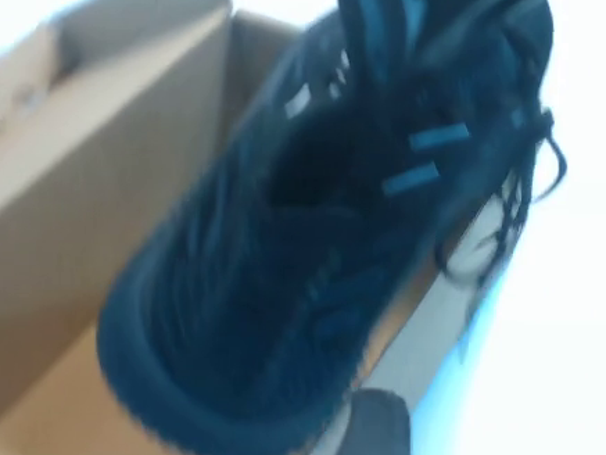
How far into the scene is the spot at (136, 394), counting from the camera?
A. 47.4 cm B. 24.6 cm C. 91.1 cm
B.

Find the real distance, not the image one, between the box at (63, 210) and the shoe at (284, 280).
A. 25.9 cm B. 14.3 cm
A.

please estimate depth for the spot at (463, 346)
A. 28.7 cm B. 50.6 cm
B.

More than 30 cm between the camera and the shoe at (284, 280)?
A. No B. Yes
A.

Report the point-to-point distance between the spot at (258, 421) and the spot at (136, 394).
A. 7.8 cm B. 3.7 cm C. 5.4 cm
B.

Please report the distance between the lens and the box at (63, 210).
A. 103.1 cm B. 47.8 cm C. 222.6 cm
B.

